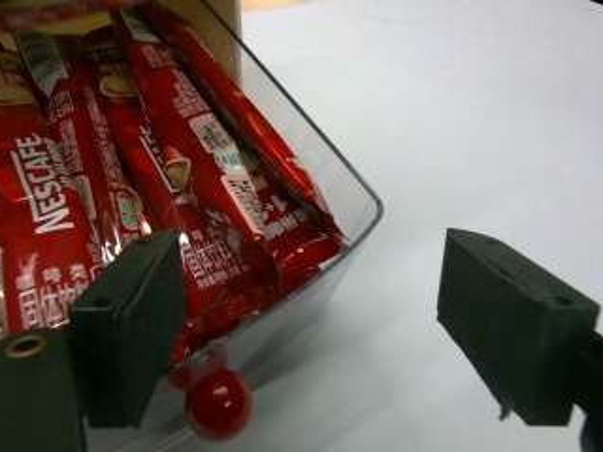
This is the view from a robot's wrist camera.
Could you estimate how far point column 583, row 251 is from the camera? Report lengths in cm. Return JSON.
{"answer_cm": 19.1}
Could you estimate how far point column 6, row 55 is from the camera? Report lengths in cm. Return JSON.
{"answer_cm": 14.2}
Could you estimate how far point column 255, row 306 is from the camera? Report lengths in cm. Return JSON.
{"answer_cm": 11.3}
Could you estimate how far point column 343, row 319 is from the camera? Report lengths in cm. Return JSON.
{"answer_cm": 16.2}
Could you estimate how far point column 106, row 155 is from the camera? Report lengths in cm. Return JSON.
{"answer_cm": 12.6}
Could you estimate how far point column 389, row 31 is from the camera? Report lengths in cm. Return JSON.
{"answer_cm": 34.4}
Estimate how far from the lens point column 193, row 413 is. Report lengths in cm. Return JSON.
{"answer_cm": 10.5}
